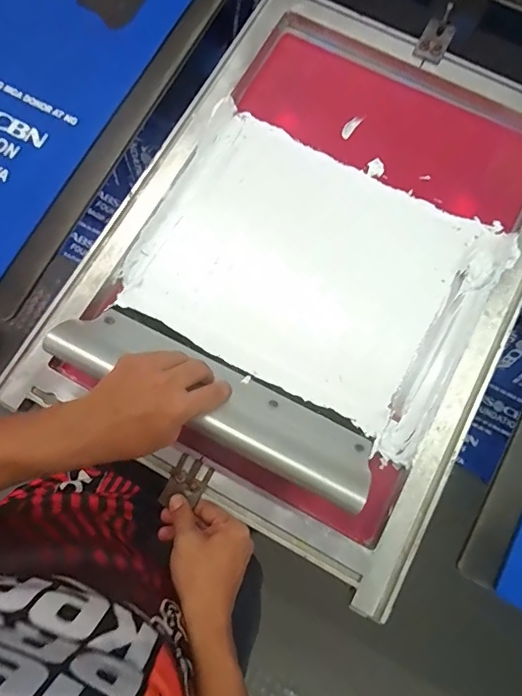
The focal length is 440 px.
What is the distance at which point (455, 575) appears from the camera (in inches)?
48.49

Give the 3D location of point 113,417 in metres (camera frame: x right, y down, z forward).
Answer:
(-0.119, 0.056, 0.368)

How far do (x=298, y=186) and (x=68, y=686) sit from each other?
0.534 meters

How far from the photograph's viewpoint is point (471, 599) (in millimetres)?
1202

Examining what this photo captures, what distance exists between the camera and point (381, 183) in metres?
0.570

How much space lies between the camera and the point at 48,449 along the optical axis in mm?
353

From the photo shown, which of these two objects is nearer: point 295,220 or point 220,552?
point 220,552

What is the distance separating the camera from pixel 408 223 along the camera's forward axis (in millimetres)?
563

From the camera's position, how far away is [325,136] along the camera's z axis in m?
0.590

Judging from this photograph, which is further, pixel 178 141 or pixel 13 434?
pixel 178 141

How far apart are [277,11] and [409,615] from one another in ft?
4.854

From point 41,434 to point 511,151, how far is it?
2.057ft

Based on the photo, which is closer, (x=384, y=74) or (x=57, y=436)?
(x=57, y=436)

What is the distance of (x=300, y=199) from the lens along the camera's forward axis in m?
0.575

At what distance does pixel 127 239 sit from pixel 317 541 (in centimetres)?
40.6

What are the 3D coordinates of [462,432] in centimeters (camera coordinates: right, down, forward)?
(22.1, 9.2, 47.7)

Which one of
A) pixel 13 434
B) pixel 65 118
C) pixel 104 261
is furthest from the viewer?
pixel 65 118

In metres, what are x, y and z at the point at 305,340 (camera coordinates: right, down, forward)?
(0.057, -0.010, 0.552)

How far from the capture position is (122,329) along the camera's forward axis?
19.84 inches

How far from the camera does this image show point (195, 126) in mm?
562

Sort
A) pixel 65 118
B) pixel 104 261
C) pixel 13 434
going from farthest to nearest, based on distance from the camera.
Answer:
1. pixel 65 118
2. pixel 104 261
3. pixel 13 434

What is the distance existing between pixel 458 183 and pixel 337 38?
0.266 metres

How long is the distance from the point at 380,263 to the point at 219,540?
0.373m
